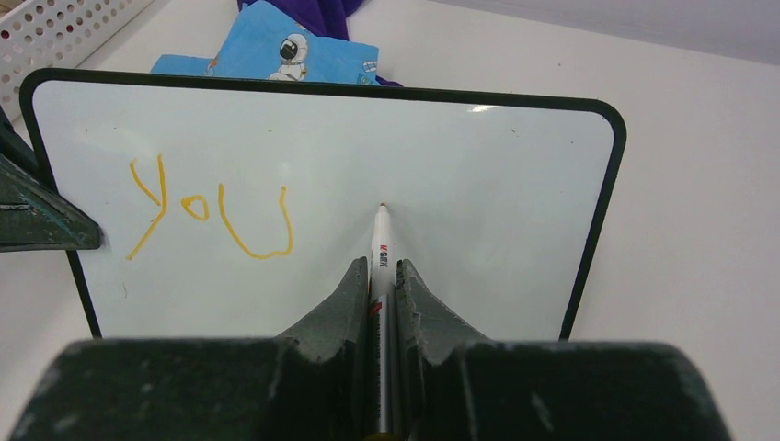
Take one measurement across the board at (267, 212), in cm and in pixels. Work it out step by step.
Real span: about 28.2 cm
Opposite edges: (72, 202), (599, 229)
Span in pixels = sqrt((599 - 72)^2 + (229 - 202)^2) = 528 px
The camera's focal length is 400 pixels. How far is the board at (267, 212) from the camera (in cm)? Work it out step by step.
Distance from the camera = focal length * real span / span in pixels = 400 * 28.2 / 528 = 21.4 cm
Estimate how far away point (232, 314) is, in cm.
23.4
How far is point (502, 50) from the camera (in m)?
0.495
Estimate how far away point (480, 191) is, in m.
0.202
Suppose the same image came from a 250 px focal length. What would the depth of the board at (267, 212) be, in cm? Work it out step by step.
Distance from the camera = focal length * real span / span in pixels = 250 * 28.2 / 528 = 13.4 cm
